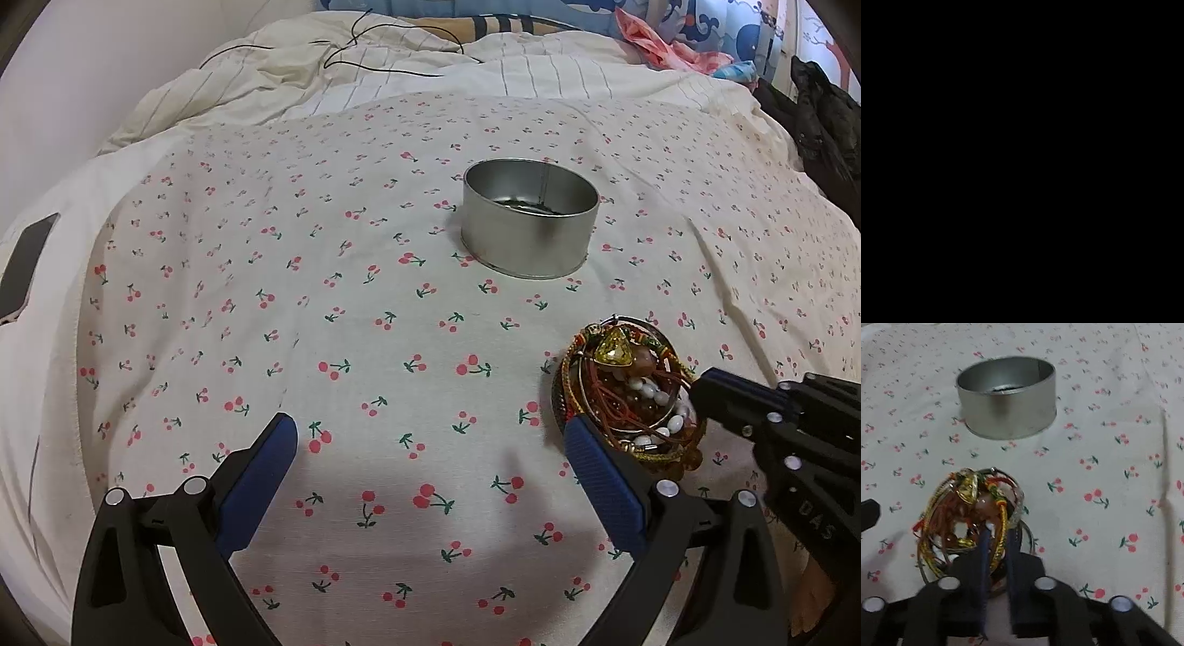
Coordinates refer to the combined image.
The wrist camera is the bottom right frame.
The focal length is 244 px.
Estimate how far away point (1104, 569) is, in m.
0.133
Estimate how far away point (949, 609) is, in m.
0.069
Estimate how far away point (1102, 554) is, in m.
0.140
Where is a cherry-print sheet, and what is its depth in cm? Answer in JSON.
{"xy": [1154, 489], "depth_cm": 15.4}
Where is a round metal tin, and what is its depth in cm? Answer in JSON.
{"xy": [1005, 406], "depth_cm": 20.2}
